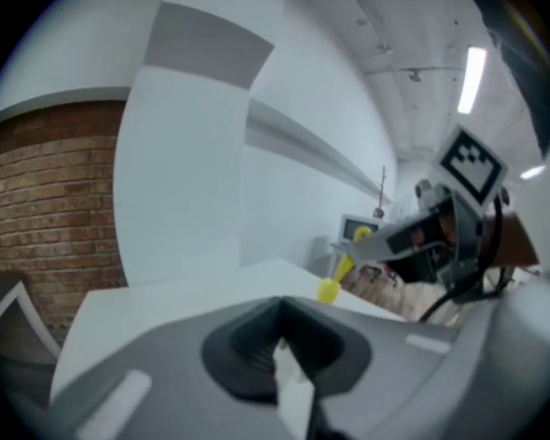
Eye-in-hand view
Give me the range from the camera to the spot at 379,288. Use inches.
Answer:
55.6 in.
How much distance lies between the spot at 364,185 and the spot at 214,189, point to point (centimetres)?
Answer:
183.2 cm.
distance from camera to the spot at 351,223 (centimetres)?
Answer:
93.4 cm.
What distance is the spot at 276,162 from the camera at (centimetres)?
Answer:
75.0 cm.
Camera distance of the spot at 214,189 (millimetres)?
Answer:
435 mm.
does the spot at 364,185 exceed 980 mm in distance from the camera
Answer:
Yes.
